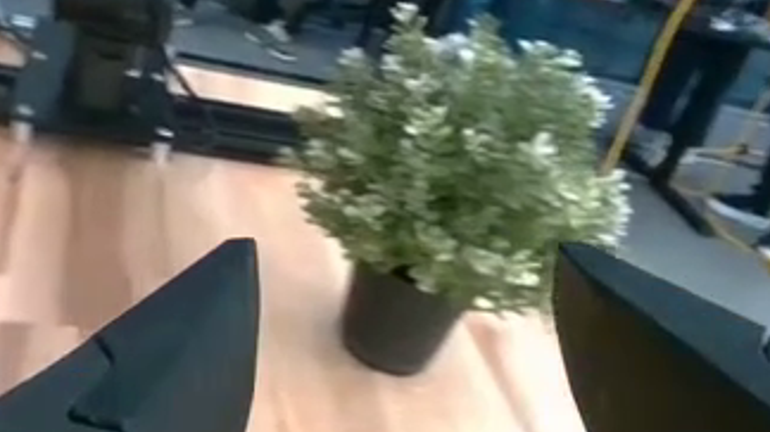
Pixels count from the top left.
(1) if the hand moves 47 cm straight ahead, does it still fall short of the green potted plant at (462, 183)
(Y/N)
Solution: N.
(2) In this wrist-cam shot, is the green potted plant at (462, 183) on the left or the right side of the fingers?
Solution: Right.
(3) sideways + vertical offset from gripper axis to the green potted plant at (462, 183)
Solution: 4.9 cm to the right and 10.7 cm down.
